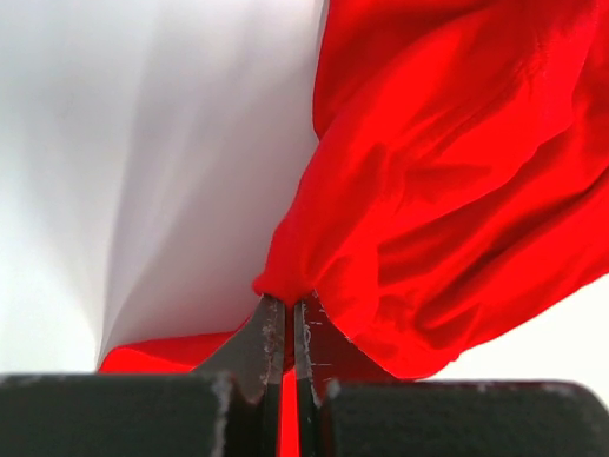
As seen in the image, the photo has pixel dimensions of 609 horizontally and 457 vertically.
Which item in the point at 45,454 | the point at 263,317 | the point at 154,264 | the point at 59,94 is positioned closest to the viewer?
the point at 45,454

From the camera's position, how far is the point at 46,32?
0.540 ft

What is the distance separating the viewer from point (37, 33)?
16.4 cm

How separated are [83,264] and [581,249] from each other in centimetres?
28.0

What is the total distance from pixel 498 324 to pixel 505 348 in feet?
0.14

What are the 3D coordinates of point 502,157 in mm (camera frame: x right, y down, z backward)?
(96, -35, -225)

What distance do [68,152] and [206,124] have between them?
5.6 cm

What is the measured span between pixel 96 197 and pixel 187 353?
0.08 meters

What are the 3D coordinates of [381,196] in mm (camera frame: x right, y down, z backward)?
(33, -14, -200)

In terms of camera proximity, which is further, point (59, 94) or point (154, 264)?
point (154, 264)

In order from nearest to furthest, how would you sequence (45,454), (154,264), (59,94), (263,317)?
(45,454), (263,317), (59,94), (154,264)

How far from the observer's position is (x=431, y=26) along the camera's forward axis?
8.11 inches

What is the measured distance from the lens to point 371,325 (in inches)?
9.27

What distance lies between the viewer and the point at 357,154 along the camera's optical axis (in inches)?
7.60

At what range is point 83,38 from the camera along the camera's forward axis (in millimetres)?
169

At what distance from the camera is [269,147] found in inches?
8.16

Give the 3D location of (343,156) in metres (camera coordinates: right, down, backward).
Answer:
(0.016, -0.030, -0.190)

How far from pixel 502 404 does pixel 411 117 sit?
186 mm

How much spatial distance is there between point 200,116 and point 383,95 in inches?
3.04

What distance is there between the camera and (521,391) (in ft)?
0.11

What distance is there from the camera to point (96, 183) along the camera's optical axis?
0.19 meters

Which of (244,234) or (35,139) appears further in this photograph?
(244,234)

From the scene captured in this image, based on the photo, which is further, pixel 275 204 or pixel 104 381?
pixel 275 204
